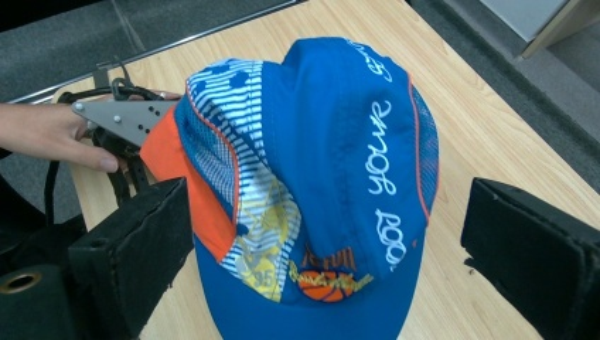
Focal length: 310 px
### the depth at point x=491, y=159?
Approximately 42.3 cm.

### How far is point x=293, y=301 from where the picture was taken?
Approximately 17.8 cm.

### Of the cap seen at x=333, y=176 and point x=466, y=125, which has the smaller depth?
The cap seen at x=333, y=176.

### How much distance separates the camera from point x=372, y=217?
Approximately 16.1 cm.

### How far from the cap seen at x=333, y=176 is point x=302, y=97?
Approximately 3.9 cm.

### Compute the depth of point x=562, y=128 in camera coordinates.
Approximately 117.3 cm.

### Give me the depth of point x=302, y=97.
Approximately 13.8 cm.

